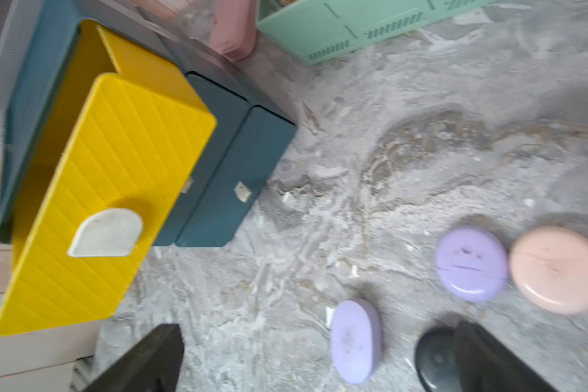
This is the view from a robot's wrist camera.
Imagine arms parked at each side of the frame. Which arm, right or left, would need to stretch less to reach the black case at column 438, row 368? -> Right.
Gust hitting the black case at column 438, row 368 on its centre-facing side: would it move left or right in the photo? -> Right.
